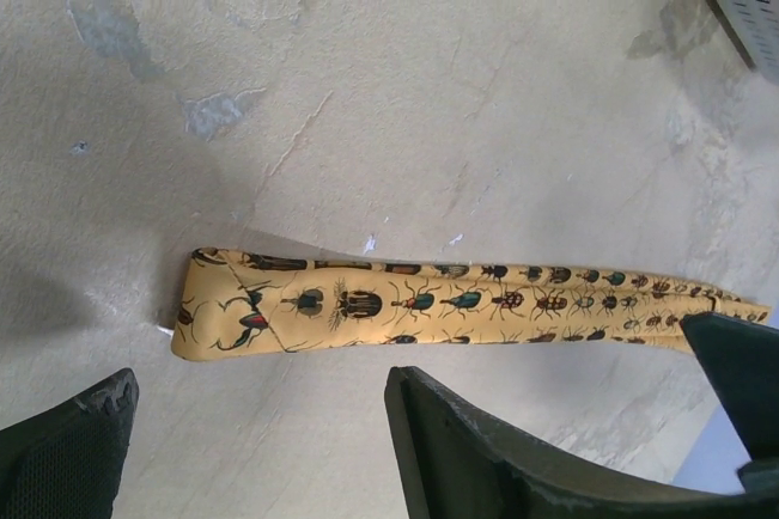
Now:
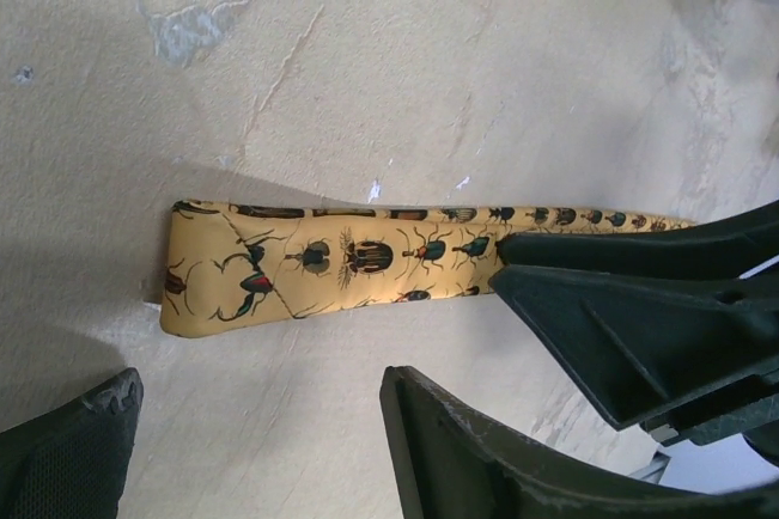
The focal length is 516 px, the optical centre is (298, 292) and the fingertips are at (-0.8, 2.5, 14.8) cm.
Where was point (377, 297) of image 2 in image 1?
[365, 339]
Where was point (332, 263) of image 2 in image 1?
[325, 308]
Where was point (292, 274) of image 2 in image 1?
[286, 315]
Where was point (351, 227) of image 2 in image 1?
[345, 278]
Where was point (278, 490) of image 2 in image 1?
[263, 499]
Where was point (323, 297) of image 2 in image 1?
[314, 335]
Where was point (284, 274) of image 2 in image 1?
[279, 315]
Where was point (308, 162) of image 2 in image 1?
[310, 218]
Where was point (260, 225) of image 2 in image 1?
[260, 276]
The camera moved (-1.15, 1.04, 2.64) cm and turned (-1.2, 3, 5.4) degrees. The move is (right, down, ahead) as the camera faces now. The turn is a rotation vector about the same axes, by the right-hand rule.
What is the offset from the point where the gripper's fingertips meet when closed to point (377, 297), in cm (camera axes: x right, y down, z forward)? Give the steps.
Match in image 1: (365, 339)
Lens distortion: small
Without the rotation = (365, 339) rotated by (1.2, -3, -5.4) degrees = (341, 323)
Disparity in x = 341 - 377 = -36 px
Pixels from centre = 341 - 298 = 43 px
Depth = (focal length × move right - pixels from centre × move ahead) / disparity = (516 × (-1.15) - 43 × 2.64) / (-36) = (-593.4 - 113.52) / (-36) = -706.92 / (-36) = 19.6 cm
Right of the camera = (x - centre x) × depth / focal length = (377 - 298) × 19.6 / 516 = 3.0 cm
Down from the camera = (y - centre y) × depth / focal length = (297 - 292) × 19.6 / 516 = 0.2 cm
Offset = (right, down, depth) - fingertips = (3.0, 0.2, 19.6) - (-0.8, 2.5, 14.8) = (3.8, -2.3, 4.8) cm
Between the fingers? no
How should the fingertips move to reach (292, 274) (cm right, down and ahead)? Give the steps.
Match in image 1: (286, 315)
Lens distortion: small
Without the rotation = (286, 315) rotated by (1.2, -3, -5.4) degrees = (261, 307)
Disparity in y = 307 - 274 = 33 px
Pixels from centre = 307 - 292 = 15 px
Depth = (focal length × move down - pixels from centre × move ahead) / disparity = (516 × 1.04 - 15 × 2.64) / 33 = (536.64 - 39.6) / 33 = 497.04 / 33 = 15.1 cm
Right of the camera = (x - centre x) × depth / focal length = (292 - 298) × 15.1 / 516 = -0.2 cm
Down from the camera = (y - centre y) × depth / focal length = (274 - 292) × 15.1 / 516 = -0.5 cm
Offset = (right, down, depth) - fingertips = (-0.2, -0.5, 15.1) - (-0.8, 2.5, 14.8) = (0.6, -3.0, 0.3) cm
Between the fingers? no
